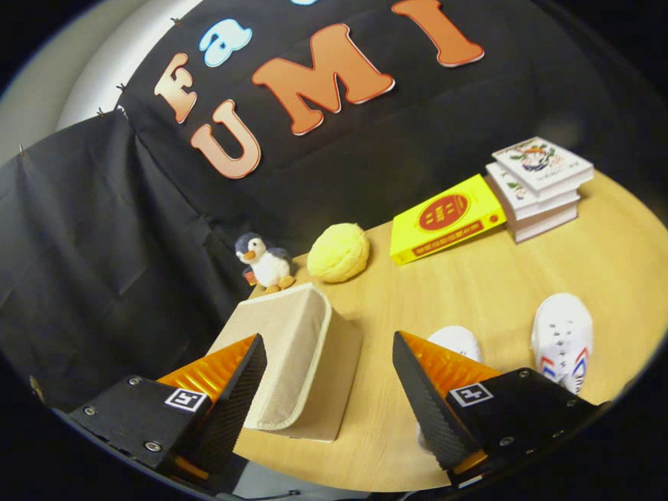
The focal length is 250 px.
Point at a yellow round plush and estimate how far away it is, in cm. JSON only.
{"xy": [340, 248], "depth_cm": 56.1}
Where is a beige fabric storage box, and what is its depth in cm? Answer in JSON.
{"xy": [313, 341], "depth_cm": 29.0}
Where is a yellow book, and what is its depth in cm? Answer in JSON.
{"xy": [460, 214], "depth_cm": 45.4}
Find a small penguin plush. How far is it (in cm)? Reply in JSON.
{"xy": [266, 258], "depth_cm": 72.8}
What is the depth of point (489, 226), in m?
0.41
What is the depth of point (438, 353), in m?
0.11
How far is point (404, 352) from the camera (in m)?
0.12
